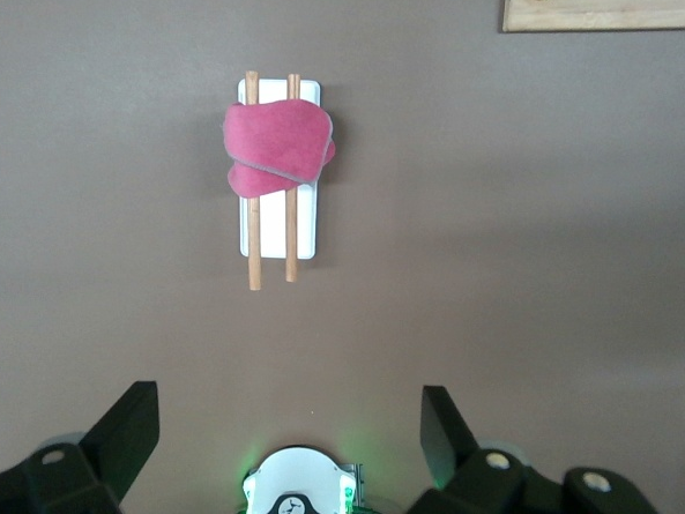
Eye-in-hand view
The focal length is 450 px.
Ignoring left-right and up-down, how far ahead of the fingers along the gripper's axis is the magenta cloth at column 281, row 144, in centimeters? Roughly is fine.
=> 33
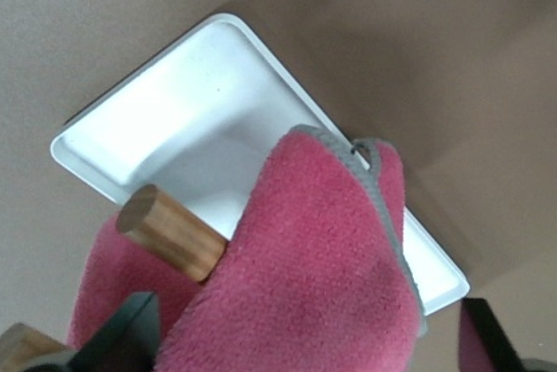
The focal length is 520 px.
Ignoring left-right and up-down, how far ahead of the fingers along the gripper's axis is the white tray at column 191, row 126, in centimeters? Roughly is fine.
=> 8
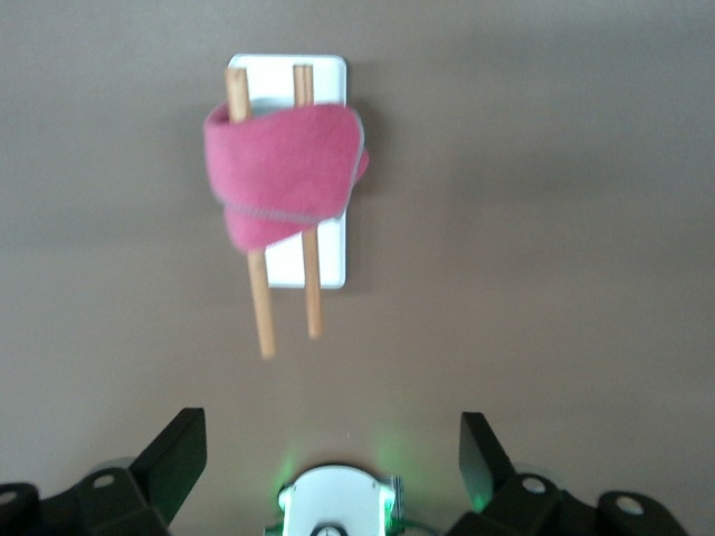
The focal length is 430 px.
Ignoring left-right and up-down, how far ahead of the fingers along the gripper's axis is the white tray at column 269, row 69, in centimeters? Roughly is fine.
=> 25
